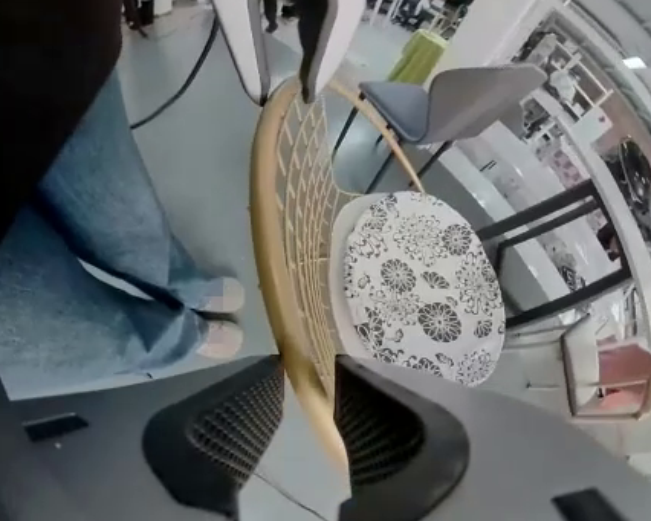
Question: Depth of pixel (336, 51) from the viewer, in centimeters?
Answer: 12.1 cm

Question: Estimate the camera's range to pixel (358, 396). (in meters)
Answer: 0.084 m

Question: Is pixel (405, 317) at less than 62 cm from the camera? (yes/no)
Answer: Yes

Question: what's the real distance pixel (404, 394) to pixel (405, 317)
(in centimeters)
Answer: 30.1 cm

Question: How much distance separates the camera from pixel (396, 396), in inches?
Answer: 2.7 in

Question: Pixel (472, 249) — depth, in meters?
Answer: 0.392 m

